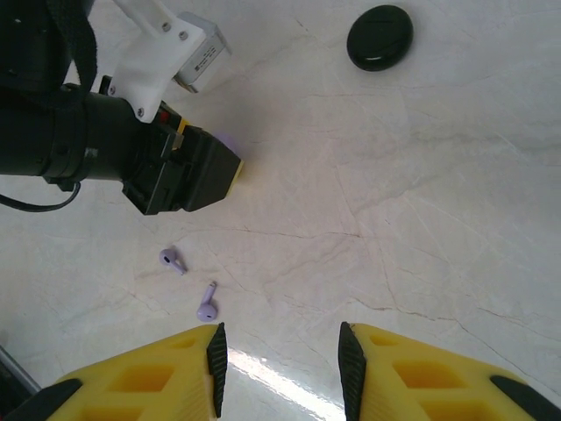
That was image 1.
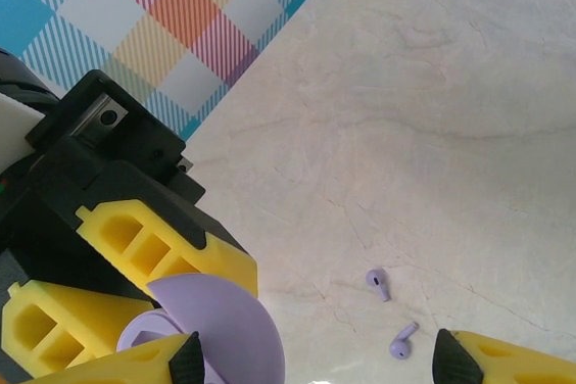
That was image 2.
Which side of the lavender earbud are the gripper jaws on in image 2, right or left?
Left

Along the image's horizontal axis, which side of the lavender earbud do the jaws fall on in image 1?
Right

